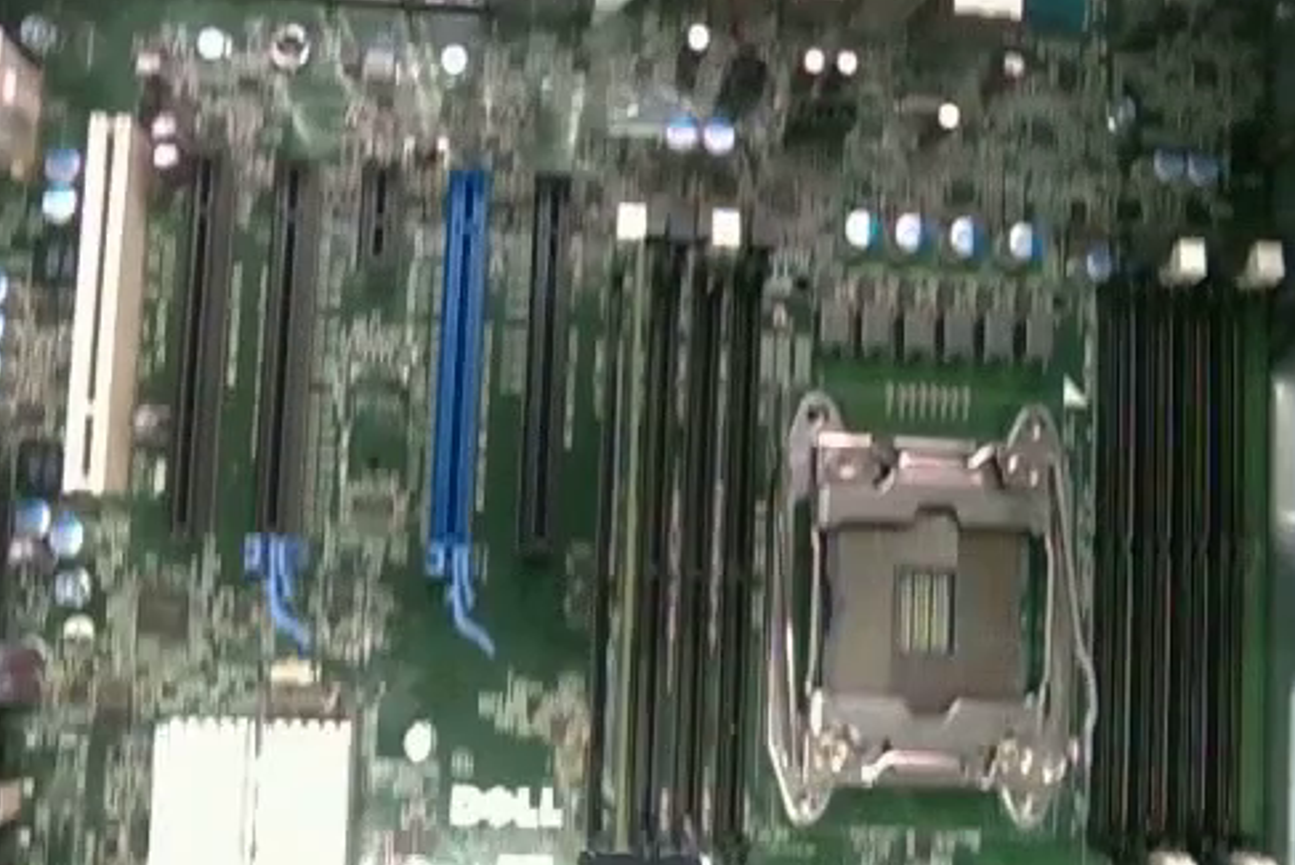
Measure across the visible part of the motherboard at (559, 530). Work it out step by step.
Actual span ≈ 30.2 cm
Opposite edges: (8, 545), (1260, 513)
Apparent span = sqrt((1260 - 8)^2 + (545 - 513)^2) = 1252 px
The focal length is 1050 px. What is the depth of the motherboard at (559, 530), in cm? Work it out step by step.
Distance = focal length * actual span / apparent span = 1050 * 30.2 / 1252 = 25.3 cm
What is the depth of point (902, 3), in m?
0.25
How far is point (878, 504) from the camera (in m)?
0.25
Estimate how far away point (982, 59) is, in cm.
26.3
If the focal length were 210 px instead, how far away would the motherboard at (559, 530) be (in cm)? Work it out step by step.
Distance = focal length * actual span / apparent span = 210 * 30.2 / 1252 = 5.1 cm
